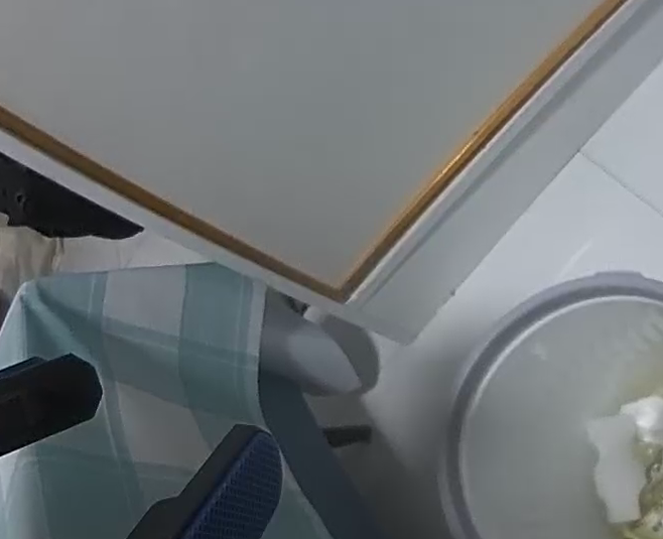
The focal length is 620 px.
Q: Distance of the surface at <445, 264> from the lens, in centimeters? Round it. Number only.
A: 67
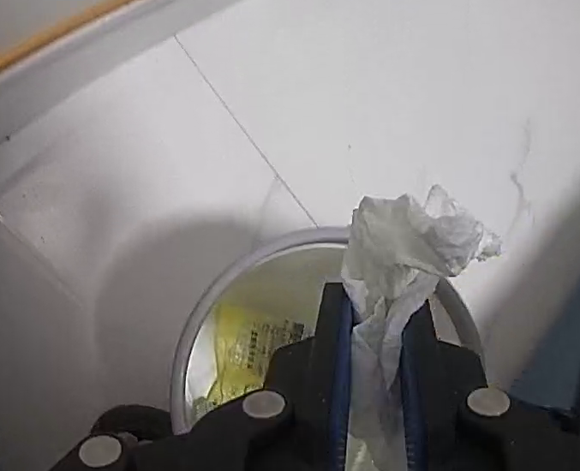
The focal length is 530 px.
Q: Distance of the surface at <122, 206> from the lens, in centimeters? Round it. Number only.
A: 51
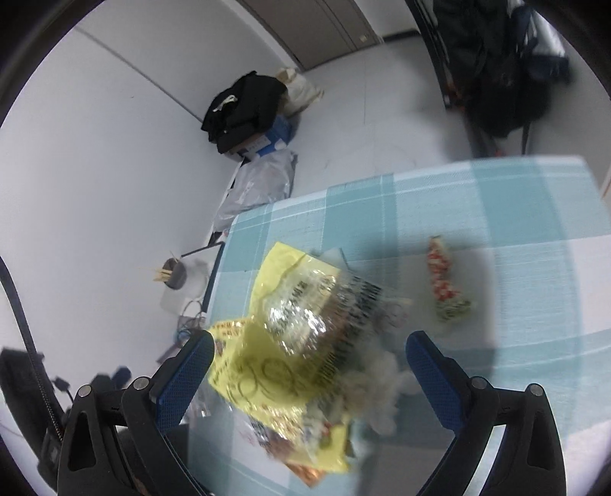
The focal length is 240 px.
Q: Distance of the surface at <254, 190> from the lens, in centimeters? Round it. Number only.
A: 90
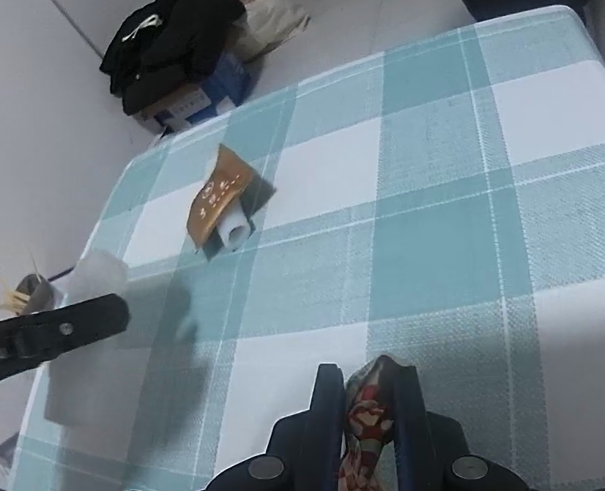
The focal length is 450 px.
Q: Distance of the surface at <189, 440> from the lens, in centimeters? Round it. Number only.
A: 21
